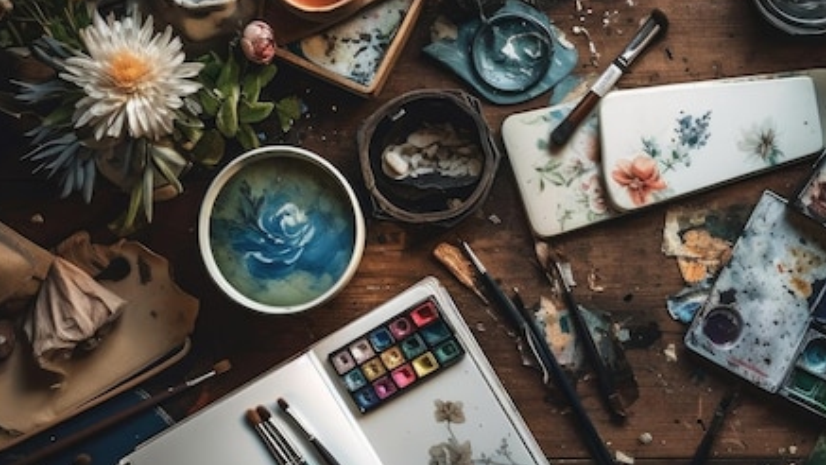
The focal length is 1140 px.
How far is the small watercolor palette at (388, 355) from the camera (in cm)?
107.3
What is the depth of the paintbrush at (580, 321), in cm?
111.0
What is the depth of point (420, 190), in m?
1.096
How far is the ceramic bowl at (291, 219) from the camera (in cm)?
109.2
